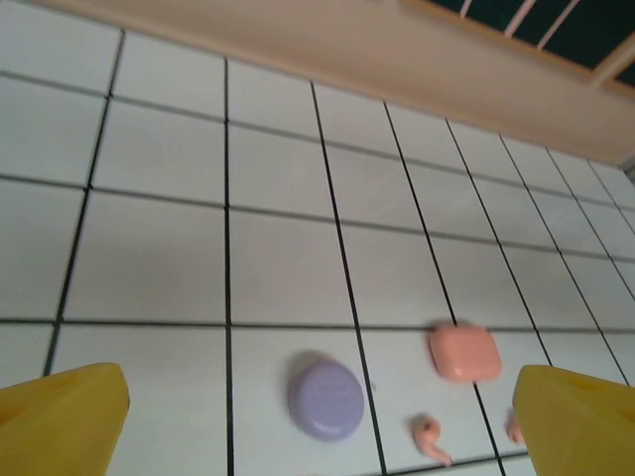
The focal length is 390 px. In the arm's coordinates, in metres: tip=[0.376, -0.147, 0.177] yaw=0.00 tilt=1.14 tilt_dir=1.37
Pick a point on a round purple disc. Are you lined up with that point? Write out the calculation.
Round purple disc: pixel (325, 399)
Spot straight below the gripper: (200, 466)
Offset right in the image ≈ 0.067 m
Offset up in the image ≈ 0.038 m
Image right, in the arm's axes = (cos(yaw), sin(yaw)) = (cos(0.00), sin(0.00)) = (1.000, 0.000)
Image up, in the arm's axes = (-sin(yaw), cos(yaw)) = (0.000, 1.000)
Move = offset right × image right + offset up × image up = 0.067 × (1.000, 0.000) + 0.038 × (0.000, 1.000) = (0.067, 0.038) m
New position = tip + move = (0.376, -0.147) + (0.067, 0.038) = (0.443, -0.109) m
Distance to move = √(0.067² + 0.038²) = 0.077 m
Lined up (within 0.02 m)? 0.077 ≥ 0.02, so no
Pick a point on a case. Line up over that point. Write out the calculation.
Case: pixel (463, 352)
Spot straight below the gripper: (200, 466)
Offset right in the image ≈ 0.184 m
Offset up in the image ≈ 0.084 m
Image right, in the arm's axes = (cos(yaw), sin(yaw)) = (cos(0.00), sin(0.00)) = (1.000, 0.000)
Image up, in the arm's axes = (-sin(yaw), cos(yaw)) = (0.000, 1.000)
Move = offset right × image right + offset up × image up = 0.184 × (1.000, 0.000) + 0.084 × (0.000, 1.000) = (0.184, 0.084) m
New position = tip + move = (0.376, -0.147) + (0.184, 0.084) = (0.560, -0.063) m
Distance to move = √(0.184² + 0.084²) = 0.202 m
Already lined up (within 0.02 m)? 0.202 ≥ 0.02, so no
